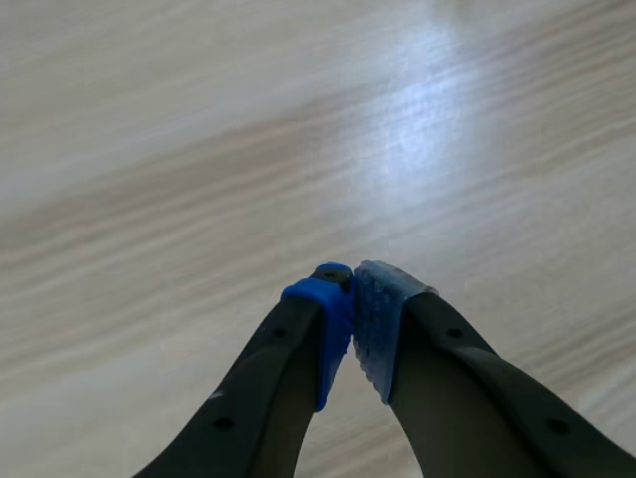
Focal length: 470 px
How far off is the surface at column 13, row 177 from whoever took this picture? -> 21.4 centimeters
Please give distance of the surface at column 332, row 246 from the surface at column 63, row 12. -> 18.6 centimeters
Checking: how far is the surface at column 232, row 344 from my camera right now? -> 19.1 centimeters
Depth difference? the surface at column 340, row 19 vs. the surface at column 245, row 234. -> 3.8 centimeters
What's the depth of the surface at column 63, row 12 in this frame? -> 24.4 centimeters
